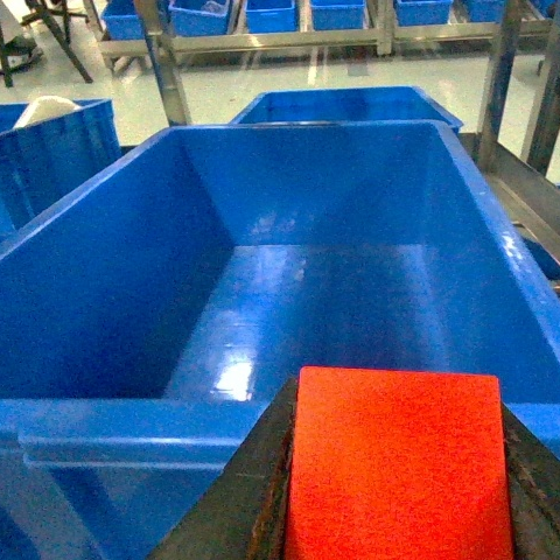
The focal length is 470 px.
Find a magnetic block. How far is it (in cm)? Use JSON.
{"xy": [394, 460], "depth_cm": 7.5}
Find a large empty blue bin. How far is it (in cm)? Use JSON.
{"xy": [308, 299], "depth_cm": 56.2}
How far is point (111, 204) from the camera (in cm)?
43.2
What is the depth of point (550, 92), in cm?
91.1
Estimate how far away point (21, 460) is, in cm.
20.3
